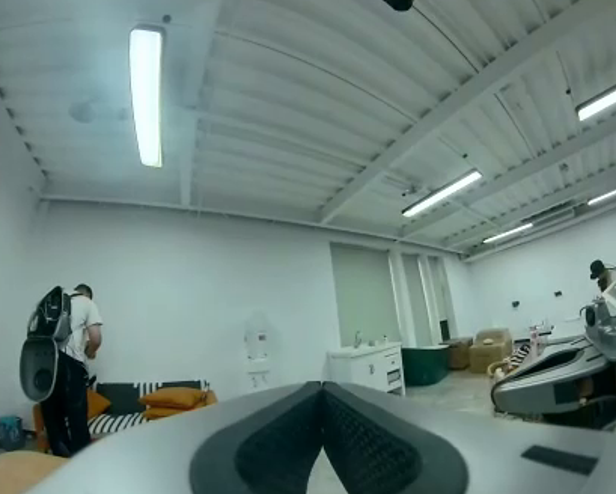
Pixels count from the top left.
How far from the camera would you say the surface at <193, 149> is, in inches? 77.7 in
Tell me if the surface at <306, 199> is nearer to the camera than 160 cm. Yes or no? No
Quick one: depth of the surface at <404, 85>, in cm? 162.1 cm
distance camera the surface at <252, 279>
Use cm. 296.5 cm
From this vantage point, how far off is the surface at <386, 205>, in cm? 358.0 cm
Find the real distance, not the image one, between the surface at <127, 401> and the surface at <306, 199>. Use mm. 3364 mm
